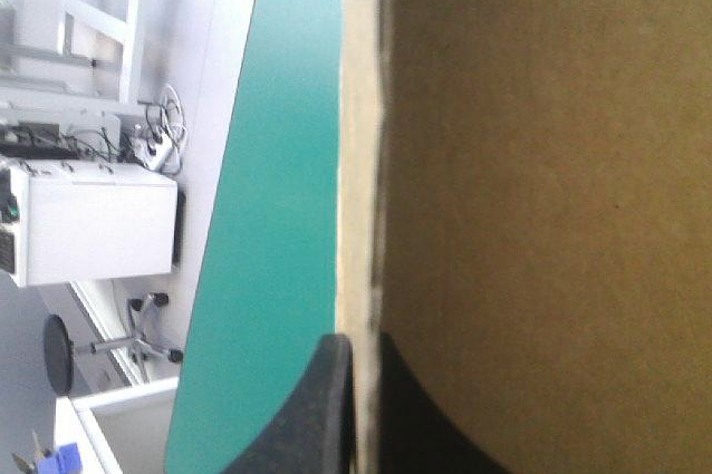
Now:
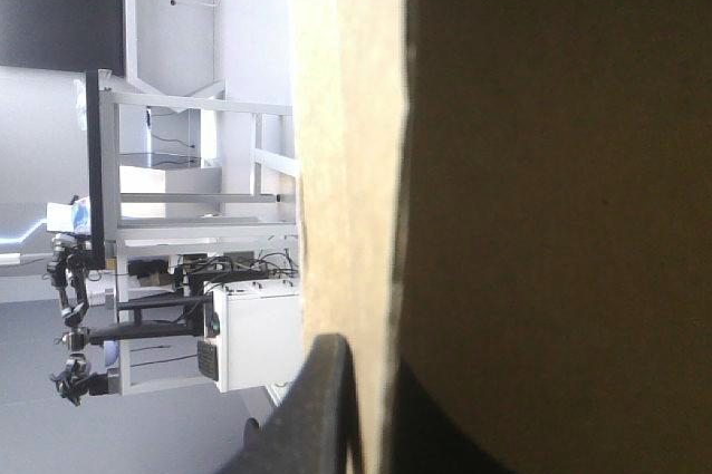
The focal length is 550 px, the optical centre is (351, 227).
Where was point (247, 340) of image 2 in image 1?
[53, 230]
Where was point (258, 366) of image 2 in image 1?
[64, 259]
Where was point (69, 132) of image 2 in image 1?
out of view
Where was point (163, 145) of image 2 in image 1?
out of view
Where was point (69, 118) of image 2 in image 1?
out of view
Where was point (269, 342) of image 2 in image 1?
[80, 235]
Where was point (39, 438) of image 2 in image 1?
out of view
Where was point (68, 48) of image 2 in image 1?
out of view
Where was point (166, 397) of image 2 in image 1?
out of view
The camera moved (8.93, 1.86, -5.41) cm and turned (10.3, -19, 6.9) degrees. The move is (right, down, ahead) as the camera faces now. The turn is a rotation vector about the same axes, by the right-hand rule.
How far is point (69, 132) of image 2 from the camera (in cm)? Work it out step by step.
Same point in image 1: out of view, so can't triangulate
Depth ≈ 345.8 cm
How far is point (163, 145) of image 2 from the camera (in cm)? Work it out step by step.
Same point in image 1: out of view, so can't triangulate
Depth ≈ 367.4 cm
